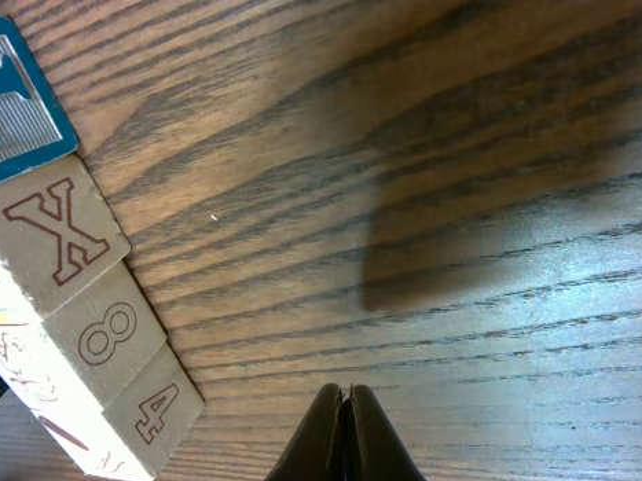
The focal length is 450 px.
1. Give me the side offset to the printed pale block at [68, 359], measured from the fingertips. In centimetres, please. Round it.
Should be 7 cm to the left.
